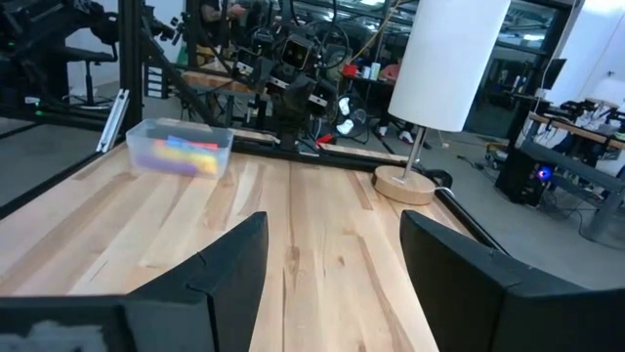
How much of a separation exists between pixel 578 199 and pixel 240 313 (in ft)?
14.799

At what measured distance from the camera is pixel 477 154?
4.621 m

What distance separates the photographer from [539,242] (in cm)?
255.8

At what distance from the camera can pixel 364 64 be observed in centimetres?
404.7

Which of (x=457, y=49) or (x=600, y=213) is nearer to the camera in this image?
(x=457, y=49)

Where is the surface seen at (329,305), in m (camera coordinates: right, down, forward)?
(0.023, 0.152, 0.375)

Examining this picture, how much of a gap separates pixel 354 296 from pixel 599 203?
3719mm

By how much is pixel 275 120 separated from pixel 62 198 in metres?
0.437

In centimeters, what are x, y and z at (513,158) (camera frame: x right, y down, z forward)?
(216.4, -18.1, 337.8)

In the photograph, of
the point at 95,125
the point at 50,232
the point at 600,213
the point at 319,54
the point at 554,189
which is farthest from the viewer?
the point at 554,189

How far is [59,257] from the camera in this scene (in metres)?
0.363

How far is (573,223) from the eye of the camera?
3035 millimetres

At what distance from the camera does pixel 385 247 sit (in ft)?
1.662

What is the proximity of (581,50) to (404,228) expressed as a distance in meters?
5.430

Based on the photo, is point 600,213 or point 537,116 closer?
point 600,213

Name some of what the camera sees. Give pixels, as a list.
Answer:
- clear bin [180, 148]

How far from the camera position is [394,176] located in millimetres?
722

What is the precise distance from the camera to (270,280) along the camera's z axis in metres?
0.395
